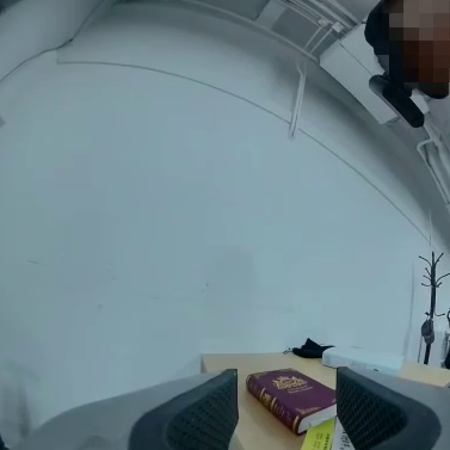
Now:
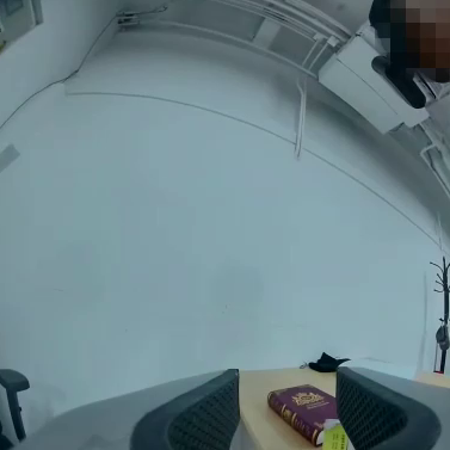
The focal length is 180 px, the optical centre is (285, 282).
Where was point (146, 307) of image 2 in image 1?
[122, 282]
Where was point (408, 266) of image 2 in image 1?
[397, 258]
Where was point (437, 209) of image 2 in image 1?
[429, 205]
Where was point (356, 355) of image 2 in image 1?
[340, 342]
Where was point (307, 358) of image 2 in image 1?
[291, 344]
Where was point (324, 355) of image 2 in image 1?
[308, 341]
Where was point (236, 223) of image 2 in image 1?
[223, 198]
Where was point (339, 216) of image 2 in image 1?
[331, 200]
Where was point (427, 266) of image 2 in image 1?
[416, 260]
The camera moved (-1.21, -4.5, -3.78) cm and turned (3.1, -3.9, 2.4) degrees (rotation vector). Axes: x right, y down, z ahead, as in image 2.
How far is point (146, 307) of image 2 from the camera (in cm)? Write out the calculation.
Same point in image 1: (122, 282)
Lens distortion: too large to triangulate
Estimated depth ≈ 60.6 cm
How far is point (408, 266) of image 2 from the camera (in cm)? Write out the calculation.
Same point in image 1: (397, 258)
Lens distortion: too large to triangulate
Estimated depth ≈ 156.5 cm
